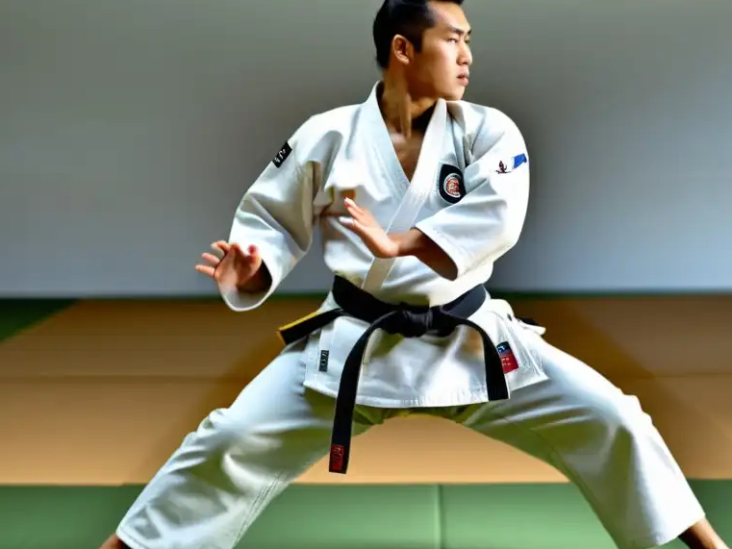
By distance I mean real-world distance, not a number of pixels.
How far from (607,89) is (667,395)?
106 inches

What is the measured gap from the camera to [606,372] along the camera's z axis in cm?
404

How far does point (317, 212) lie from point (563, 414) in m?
0.65

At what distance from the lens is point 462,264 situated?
1.90m

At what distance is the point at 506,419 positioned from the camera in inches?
80.2

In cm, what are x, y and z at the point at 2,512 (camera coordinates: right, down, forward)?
(-92, 60, 265)

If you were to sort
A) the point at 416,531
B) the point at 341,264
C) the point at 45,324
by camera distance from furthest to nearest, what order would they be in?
the point at 45,324 → the point at 416,531 → the point at 341,264

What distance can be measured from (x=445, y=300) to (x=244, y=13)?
4275 millimetres

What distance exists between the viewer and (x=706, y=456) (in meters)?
3.04

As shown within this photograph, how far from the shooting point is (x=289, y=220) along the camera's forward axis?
215 centimetres

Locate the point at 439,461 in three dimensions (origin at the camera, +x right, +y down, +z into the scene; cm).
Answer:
(22, 56, 306)

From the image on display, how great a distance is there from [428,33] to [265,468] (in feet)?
3.04

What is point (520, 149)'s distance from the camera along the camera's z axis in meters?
2.06

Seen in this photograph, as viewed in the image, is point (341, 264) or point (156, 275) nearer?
point (341, 264)

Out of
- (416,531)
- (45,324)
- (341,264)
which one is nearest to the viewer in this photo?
(341,264)

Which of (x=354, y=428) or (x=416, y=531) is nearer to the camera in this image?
(x=354, y=428)

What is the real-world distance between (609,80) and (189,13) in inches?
96.7

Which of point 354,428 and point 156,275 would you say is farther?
point 156,275

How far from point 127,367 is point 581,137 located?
3013mm

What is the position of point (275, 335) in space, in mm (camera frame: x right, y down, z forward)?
(-426, 286, 4880)

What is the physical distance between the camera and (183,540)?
6.64 feet

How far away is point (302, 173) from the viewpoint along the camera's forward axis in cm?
211

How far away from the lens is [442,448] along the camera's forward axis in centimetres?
319
